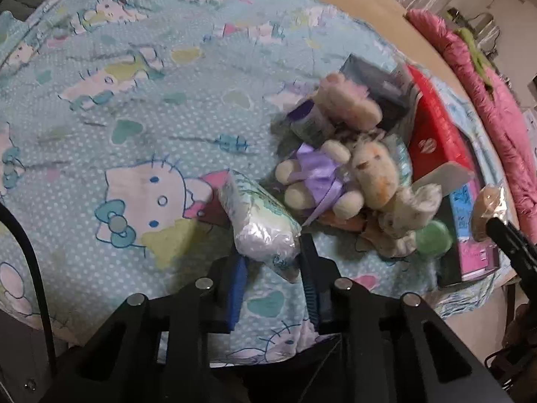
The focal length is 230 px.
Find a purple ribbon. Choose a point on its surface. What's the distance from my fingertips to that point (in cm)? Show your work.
Where the fingertips would meet: pixel (274, 241), depth: about 13.1 cm
Purple ribbon: pixel (317, 174), depth: about 16.1 cm
Forward = object depth - fingertip depth = 16.1 - 13.1 = 3.0 cm
Right of the fingertips: about 3.1 cm
Down from the fingertips: about -4.0 cm
Straight-line distance = sqrt(forward^2 + right^2 + down^2) = sqrt(3.0^2 + 3.1^2 + (-4.0)^2) = 5.9 cm
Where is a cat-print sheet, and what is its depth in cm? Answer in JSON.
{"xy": [149, 79], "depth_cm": 19.0}
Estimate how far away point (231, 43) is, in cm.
25.7
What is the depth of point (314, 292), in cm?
7.5
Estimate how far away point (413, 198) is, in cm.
15.5
